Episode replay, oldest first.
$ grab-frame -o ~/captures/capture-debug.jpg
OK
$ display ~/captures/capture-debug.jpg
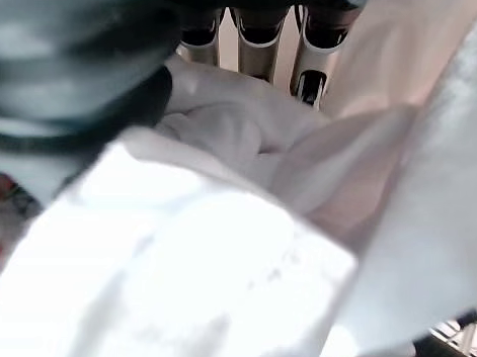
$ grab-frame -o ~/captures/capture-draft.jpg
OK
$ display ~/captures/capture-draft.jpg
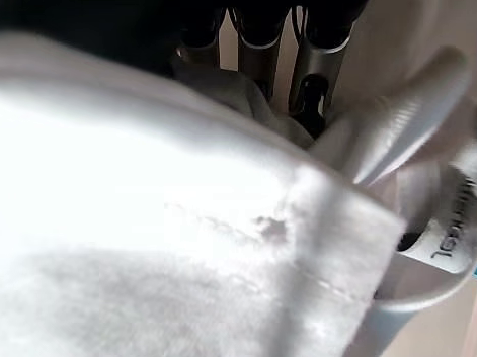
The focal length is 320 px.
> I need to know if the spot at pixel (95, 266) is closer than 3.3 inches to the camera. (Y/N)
Y
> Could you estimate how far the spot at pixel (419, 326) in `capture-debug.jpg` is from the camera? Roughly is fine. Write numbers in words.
four inches
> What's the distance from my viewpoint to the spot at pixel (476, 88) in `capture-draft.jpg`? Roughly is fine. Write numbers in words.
six inches
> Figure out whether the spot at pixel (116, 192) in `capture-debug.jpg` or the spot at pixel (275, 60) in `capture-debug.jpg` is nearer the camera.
the spot at pixel (116, 192) in `capture-debug.jpg`
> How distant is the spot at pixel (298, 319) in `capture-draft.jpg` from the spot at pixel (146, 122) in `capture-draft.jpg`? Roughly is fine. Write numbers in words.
two inches
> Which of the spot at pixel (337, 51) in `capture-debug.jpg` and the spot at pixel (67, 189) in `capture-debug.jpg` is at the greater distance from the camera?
the spot at pixel (337, 51) in `capture-debug.jpg`
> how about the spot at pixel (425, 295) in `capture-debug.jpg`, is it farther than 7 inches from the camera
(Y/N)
N
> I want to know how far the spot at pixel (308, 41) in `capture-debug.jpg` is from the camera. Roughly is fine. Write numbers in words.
four inches
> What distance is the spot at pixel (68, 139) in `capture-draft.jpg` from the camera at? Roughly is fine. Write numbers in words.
two inches
